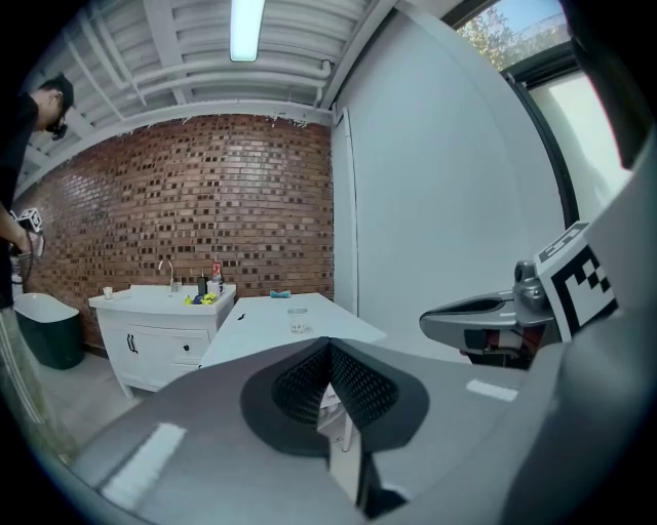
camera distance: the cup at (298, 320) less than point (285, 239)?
yes
